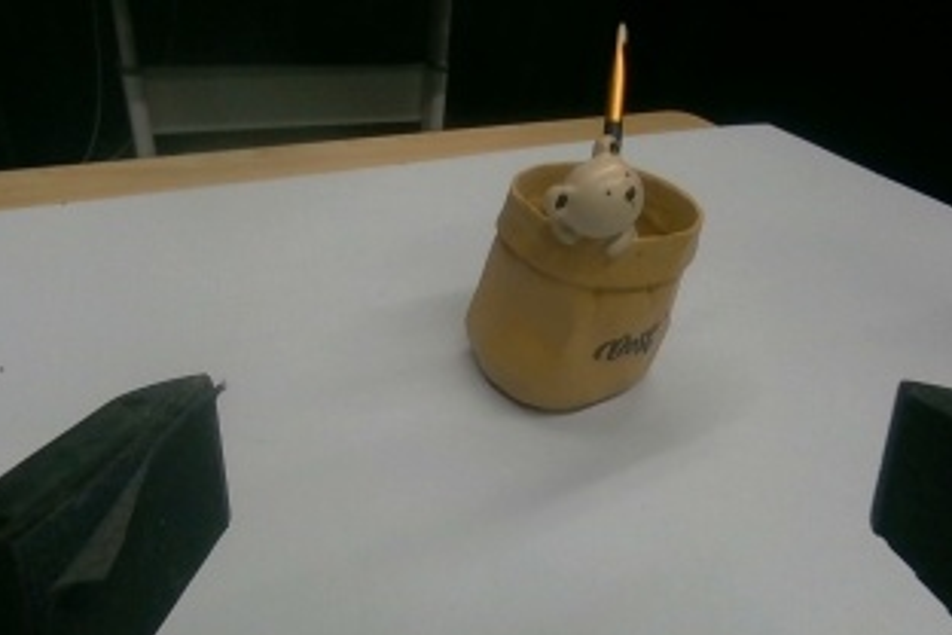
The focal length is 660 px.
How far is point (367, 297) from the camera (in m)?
0.317
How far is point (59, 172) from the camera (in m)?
0.413
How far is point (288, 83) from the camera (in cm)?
165.5
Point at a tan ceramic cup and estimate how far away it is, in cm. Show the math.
Location: (569, 309)
Endpoints: (489, 256), (668, 316)
Size in the image = √((668 − 489)² + (316 − 256)²) = 189 px
True size ≈ 7.4 cm
Depth = focal length × true size / size in the image = 660 × 7.4 / 189 = 25.8 cm
